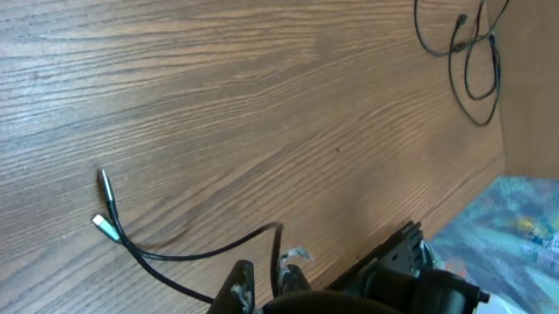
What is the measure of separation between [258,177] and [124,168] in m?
0.150

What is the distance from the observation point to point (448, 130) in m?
0.711

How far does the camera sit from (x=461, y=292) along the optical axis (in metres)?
0.413

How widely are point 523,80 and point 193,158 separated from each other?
762 millimetres

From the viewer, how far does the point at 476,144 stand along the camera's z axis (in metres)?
0.787

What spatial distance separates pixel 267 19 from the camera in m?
0.436

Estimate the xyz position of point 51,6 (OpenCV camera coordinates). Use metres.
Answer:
(-0.186, -0.123, 0.299)

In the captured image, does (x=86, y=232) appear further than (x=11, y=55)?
Yes

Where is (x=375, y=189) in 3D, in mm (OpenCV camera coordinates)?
(145, 49, 575)

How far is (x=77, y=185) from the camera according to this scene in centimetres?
31.7

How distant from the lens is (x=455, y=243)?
3.573ft

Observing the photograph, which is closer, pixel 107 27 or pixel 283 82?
pixel 107 27

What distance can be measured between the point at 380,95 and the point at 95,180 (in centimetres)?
41.8

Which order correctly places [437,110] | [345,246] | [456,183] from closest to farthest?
[345,246]
[437,110]
[456,183]

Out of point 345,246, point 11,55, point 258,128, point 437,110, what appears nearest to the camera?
point 11,55

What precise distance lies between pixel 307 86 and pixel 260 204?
162 millimetres

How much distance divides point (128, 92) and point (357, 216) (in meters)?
0.359

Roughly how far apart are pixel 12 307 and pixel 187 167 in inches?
7.13

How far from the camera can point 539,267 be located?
927mm

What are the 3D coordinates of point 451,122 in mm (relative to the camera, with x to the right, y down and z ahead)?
(327, -66, 717)

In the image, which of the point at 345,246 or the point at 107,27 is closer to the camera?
the point at 107,27

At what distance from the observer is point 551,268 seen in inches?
35.79

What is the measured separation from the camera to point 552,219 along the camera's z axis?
87.2cm
